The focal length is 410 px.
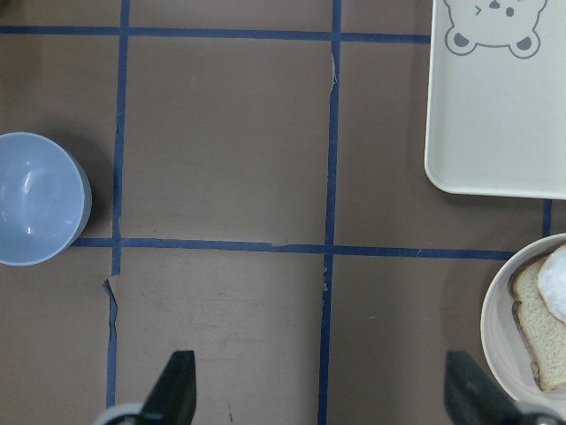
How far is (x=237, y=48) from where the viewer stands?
1.518ft

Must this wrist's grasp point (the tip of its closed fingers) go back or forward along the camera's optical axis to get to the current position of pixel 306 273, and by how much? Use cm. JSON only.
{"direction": "forward", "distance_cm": 30.1}

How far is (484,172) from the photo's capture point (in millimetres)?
456

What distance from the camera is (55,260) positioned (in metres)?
0.467

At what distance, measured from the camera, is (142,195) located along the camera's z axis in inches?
18.31

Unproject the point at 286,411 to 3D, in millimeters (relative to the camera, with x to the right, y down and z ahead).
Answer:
(-1, 225, 462)

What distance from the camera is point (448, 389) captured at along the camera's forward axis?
0.144 meters

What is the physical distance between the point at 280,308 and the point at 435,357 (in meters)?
0.182

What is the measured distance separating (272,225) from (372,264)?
0.121 meters

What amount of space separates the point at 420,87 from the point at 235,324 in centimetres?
33.8

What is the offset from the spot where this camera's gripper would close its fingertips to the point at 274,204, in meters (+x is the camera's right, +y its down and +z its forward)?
(-0.026, -0.066, 0.302)

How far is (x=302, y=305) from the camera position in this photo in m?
0.462

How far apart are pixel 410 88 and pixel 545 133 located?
0.157m

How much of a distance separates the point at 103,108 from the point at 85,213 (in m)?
0.125

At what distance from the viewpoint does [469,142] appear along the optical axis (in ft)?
1.497

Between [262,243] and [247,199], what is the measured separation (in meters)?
0.053

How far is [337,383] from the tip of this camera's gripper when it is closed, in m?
0.333

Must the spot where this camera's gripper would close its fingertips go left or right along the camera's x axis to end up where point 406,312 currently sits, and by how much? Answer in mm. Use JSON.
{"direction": "right", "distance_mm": 122}

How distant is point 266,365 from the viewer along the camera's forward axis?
46.3 centimetres

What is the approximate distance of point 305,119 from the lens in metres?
0.461

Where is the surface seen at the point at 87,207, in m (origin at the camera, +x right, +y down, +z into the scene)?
(-0.213, -0.004, 0.437)

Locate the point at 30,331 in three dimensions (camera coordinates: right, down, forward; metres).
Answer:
(-0.294, 0.137, 0.467)
